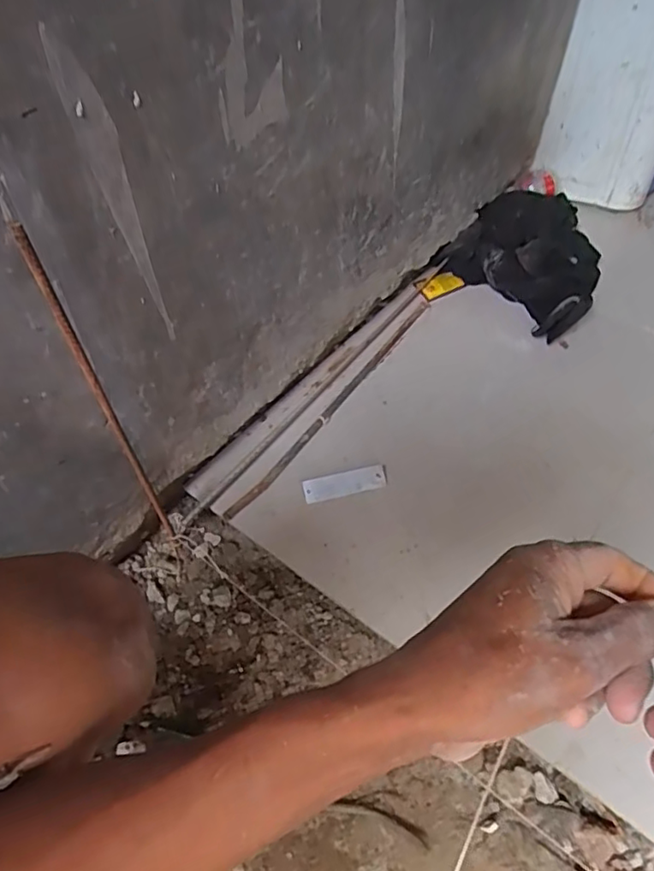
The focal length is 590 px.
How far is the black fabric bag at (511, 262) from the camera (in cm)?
89.3
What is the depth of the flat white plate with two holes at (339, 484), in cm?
69.7
